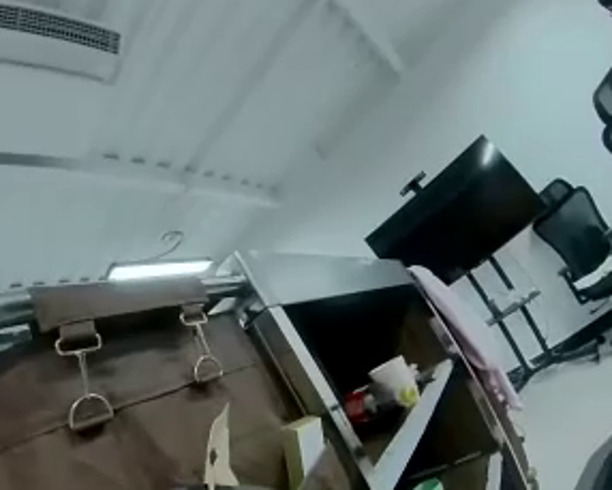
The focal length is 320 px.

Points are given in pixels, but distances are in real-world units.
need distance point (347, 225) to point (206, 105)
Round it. 186 cm.
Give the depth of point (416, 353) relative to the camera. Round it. 96 cm.
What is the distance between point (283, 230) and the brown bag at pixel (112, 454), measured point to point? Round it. 372 cm.
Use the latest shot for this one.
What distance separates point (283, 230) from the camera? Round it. 386 cm.
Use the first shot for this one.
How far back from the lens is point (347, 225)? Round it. 357 cm.
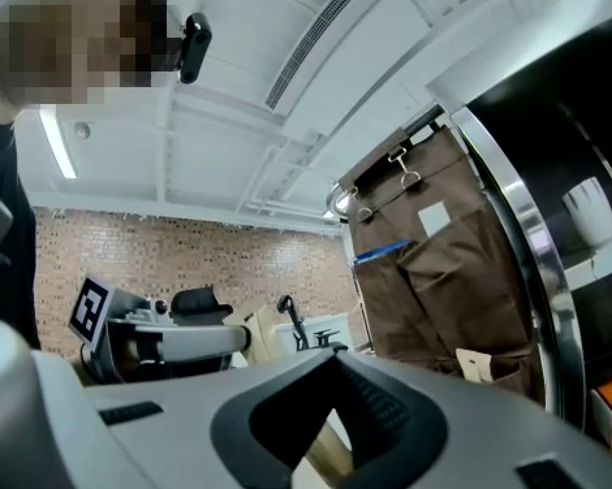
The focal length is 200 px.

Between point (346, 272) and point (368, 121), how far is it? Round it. 275 cm.
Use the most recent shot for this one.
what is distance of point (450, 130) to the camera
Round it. 22 cm.
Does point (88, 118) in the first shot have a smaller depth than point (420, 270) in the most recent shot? No.
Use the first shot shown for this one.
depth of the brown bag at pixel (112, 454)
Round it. 15 cm.
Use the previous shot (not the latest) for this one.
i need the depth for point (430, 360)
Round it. 93 cm.
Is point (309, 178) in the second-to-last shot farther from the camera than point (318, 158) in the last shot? Yes.
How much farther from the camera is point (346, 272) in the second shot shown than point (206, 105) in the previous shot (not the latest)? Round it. 147 cm.
